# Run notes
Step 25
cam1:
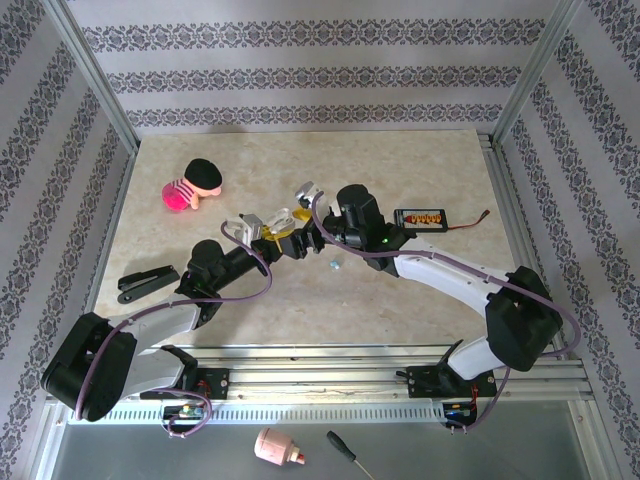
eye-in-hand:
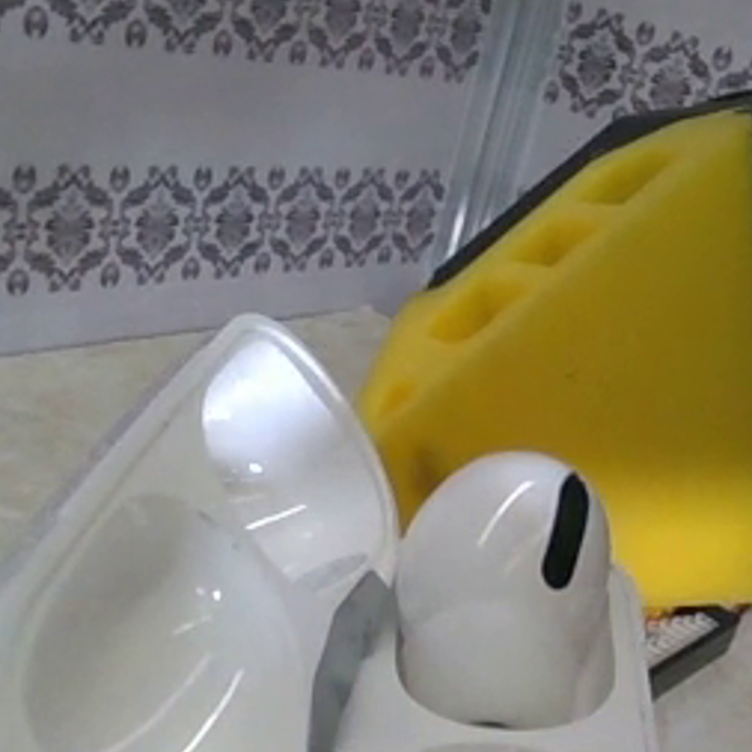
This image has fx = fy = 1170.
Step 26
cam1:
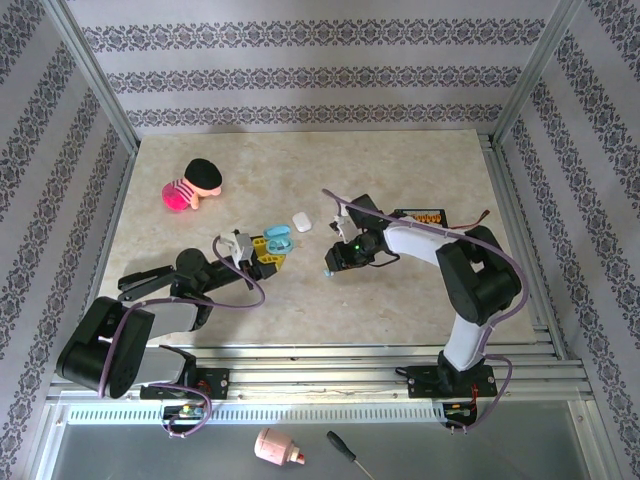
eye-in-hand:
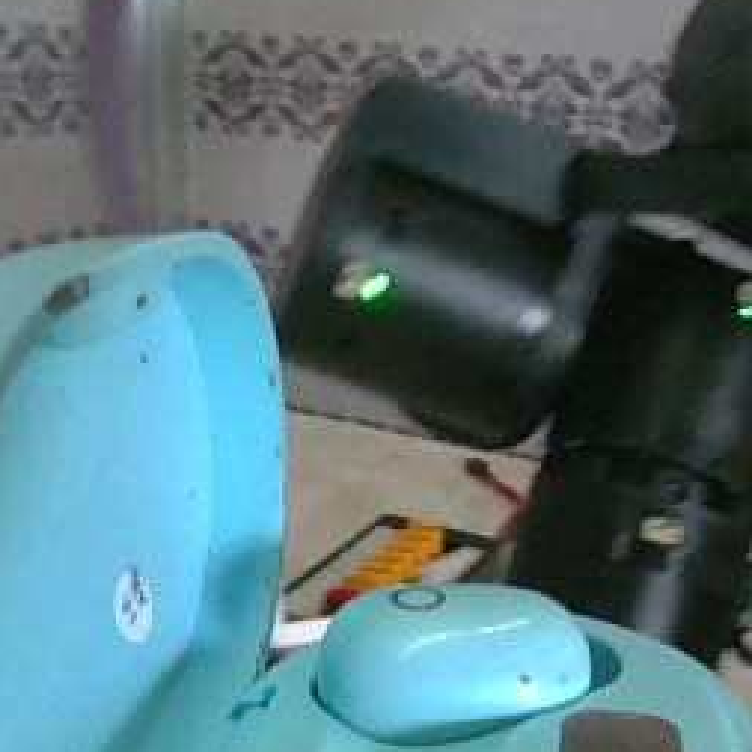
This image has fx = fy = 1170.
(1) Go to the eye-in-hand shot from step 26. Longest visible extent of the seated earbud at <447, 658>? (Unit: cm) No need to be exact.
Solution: 2 centimeters.
